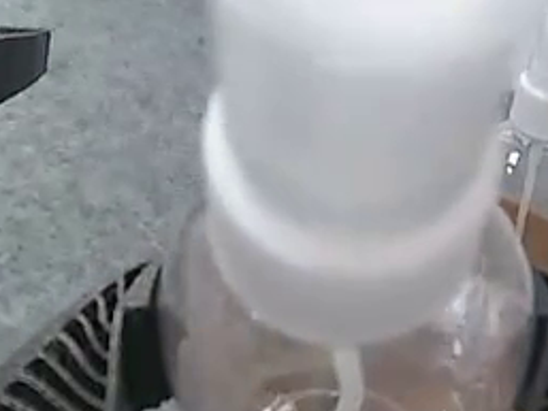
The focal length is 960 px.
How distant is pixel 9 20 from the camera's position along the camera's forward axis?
53.7 centimetres

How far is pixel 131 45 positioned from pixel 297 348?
0.444m

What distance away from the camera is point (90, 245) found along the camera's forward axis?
40.3cm

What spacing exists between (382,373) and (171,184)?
13.27 inches

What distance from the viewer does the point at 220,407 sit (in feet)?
0.387

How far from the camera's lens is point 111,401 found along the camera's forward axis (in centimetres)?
10.4

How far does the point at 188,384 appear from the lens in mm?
120

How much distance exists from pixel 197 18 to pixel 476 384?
48.2cm

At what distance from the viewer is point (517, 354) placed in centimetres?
11.4

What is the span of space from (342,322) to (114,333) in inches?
1.09

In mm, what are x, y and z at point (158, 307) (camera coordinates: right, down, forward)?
(-14, 13, 123)

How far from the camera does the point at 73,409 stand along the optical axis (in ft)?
0.335

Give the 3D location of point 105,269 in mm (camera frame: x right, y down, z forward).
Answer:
(-66, 25, 392)

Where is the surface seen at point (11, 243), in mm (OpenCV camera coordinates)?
(-105, 15, 398)

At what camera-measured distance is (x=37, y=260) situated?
393 millimetres

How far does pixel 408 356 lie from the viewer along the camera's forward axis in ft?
0.357
